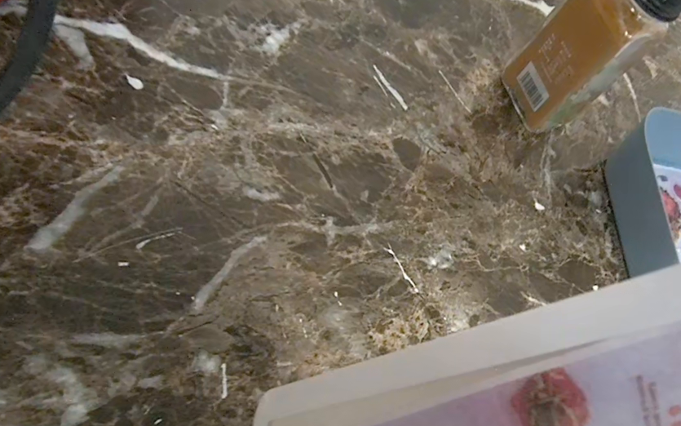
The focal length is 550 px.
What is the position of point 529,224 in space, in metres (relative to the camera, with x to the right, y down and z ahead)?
(0.108, 0.005, 0.302)

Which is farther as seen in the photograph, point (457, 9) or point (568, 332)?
point (457, 9)

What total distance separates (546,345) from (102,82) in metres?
0.21

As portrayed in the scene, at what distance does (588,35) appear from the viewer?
279 millimetres

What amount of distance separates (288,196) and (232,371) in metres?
0.08

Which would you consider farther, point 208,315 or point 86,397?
point 208,315

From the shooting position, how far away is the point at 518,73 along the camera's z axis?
32.4 centimetres

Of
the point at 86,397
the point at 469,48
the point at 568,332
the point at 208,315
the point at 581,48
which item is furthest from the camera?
the point at 469,48

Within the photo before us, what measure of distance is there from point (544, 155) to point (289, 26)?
15.8 centimetres

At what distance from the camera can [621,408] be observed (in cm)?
8.8

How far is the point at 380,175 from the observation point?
27.8 cm

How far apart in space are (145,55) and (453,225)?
15.0 cm

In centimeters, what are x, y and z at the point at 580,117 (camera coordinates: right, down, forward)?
(16.0, -6.0, 35.6)

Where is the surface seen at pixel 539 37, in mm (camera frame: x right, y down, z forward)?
(110, -89, 304)

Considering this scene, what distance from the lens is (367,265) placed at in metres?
0.26

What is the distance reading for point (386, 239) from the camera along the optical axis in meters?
0.26

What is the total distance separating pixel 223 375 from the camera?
21.4cm

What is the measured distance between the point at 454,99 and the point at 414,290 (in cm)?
11.5

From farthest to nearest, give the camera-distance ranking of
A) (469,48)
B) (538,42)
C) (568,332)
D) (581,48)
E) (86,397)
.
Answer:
(469,48)
(538,42)
(581,48)
(86,397)
(568,332)

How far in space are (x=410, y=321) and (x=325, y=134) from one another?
0.09 m

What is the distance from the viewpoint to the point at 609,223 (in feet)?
1.08

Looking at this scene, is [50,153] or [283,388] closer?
[283,388]

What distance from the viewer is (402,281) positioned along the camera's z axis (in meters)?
0.26
